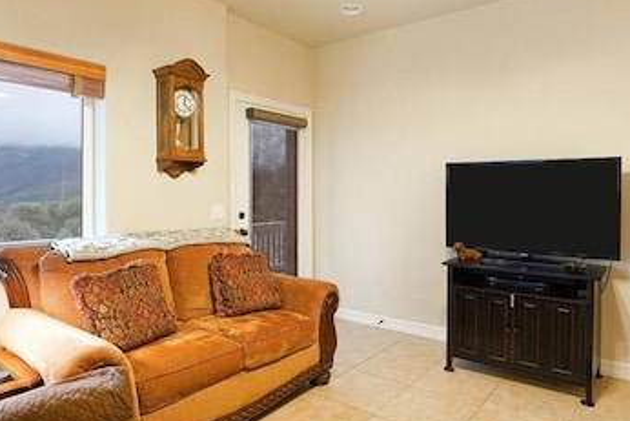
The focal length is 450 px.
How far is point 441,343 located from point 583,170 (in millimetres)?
1796

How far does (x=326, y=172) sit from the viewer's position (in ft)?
15.1

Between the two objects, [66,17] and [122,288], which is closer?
[122,288]

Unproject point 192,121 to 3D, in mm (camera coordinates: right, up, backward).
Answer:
(-898, 656, -3394)

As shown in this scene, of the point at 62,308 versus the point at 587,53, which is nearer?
the point at 62,308

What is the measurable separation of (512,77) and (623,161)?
1.01 m

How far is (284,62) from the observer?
4351 millimetres

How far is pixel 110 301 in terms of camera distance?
2287 millimetres

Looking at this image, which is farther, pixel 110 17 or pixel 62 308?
pixel 110 17

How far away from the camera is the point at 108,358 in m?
1.81

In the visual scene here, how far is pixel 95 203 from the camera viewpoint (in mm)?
3074

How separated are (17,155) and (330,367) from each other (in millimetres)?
2352

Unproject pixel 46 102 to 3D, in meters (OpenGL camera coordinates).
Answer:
(-1.68, 0.67, -2.93)

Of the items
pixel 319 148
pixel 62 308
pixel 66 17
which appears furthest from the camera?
pixel 319 148

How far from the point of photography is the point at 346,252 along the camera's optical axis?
14.6 feet

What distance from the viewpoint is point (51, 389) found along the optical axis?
1.51 metres

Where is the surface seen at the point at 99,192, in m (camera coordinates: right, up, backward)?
(-1.42, 0.12, -3.06)

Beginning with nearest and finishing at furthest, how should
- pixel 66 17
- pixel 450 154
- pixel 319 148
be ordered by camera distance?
1. pixel 66 17
2. pixel 450 154
3. pixel 319 148

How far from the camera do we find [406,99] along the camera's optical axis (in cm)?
400

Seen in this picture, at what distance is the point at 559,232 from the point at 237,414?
91.0 inches

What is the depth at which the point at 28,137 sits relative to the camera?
113 inches

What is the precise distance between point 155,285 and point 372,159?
2403mm

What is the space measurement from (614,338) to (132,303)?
10.3ft
